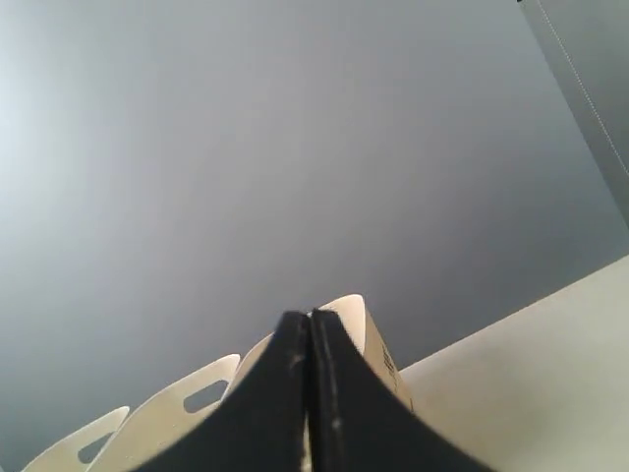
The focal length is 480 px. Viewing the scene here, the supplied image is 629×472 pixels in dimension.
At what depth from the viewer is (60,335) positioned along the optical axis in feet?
3.419

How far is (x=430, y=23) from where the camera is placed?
0.888 metres

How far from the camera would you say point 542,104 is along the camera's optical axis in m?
0.898

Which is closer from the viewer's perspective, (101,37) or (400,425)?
(400,425)

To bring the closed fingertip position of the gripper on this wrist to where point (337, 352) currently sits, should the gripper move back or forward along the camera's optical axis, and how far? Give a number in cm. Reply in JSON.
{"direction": "back", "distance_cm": 2.6}

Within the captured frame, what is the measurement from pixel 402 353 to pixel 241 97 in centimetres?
60.2

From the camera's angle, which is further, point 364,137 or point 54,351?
point 54,351

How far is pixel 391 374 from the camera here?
1.804ft

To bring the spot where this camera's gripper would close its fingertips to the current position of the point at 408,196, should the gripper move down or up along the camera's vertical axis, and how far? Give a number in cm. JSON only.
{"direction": "up", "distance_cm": 7.0}

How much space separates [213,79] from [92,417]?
778 mm

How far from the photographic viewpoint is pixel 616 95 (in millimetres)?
845

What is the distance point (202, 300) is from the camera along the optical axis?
3.285 feet

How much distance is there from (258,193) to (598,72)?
64.5cm

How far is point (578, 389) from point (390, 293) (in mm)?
501

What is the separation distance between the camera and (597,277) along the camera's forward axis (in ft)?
2.140

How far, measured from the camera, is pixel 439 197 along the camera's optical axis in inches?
36.82

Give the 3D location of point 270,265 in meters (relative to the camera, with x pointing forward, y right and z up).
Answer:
(0.980, -0.085, -0.102)

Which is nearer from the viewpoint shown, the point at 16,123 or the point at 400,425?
the point at 400,425

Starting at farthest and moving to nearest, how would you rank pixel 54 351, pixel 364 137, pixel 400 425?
pixel 54 351 > pixel 364 137 > pixel 400 425

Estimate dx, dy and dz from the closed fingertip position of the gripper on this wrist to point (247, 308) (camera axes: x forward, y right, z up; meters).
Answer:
(0.878, -0.135, -0.159)

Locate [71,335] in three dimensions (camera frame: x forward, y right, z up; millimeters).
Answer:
(1040, -514, -256)

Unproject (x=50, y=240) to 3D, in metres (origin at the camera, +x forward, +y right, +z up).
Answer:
(1.002, -0.538, -0.051)

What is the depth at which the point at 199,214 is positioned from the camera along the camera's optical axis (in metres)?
0.971

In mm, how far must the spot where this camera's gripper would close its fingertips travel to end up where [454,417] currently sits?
492

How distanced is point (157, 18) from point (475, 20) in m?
0.586

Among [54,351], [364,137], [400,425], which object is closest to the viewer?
[400,425]

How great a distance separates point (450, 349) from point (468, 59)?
52.5 cm
